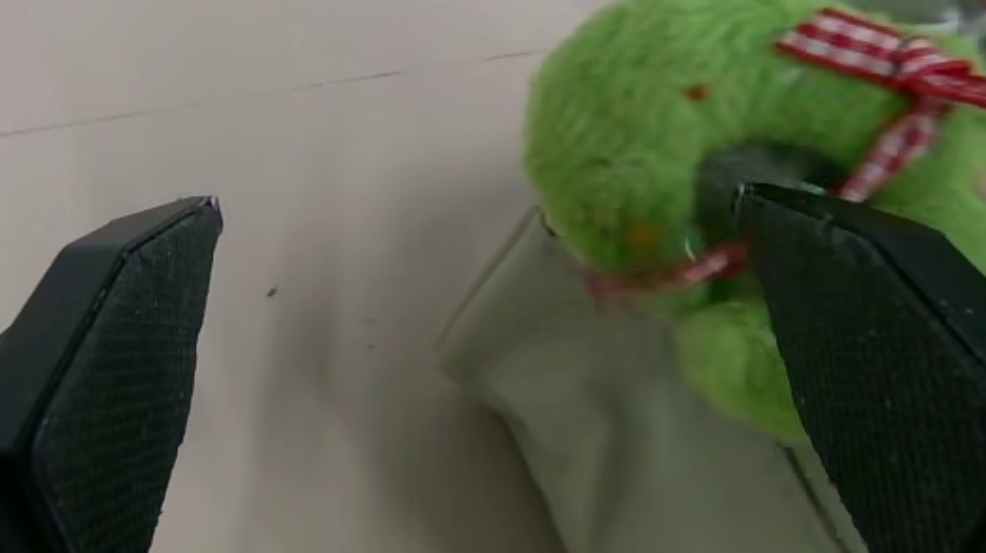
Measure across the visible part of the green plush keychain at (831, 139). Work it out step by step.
True size ≈ 6.2 cm
Endpoints: (608, 285), (973, 47)
Apparent size = √((973 − 608)² + (285 − 47)²) = 436 px
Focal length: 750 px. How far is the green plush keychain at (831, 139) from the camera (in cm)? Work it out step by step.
Depth = focal length × true size ÷ apparent size = 750 × 6.2 ÷ 436 = 10.7 cm
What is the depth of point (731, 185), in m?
0.11
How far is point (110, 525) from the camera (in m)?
0.07
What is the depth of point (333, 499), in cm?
16.9
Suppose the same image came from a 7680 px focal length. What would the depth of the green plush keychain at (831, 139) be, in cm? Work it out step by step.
Depth = focal length × true size ÷ apparent size = 7680 × 6.2 ÷ 436 = 109.2 cm
